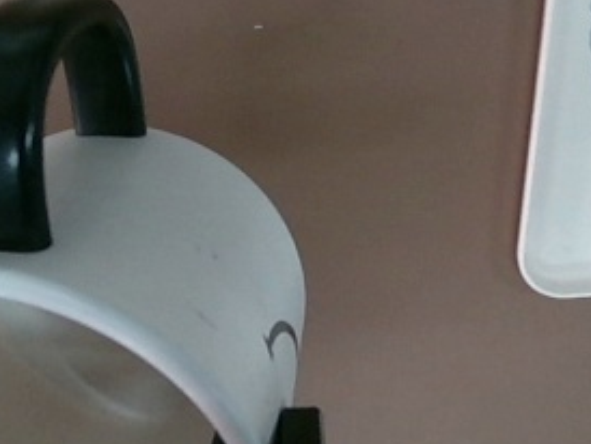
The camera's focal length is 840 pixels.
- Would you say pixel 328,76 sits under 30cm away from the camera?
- No
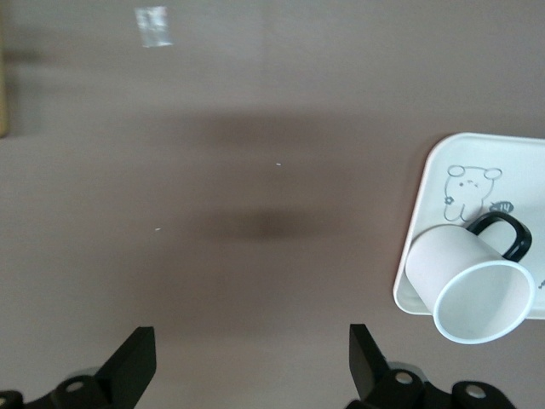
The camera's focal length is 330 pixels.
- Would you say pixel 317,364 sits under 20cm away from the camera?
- No
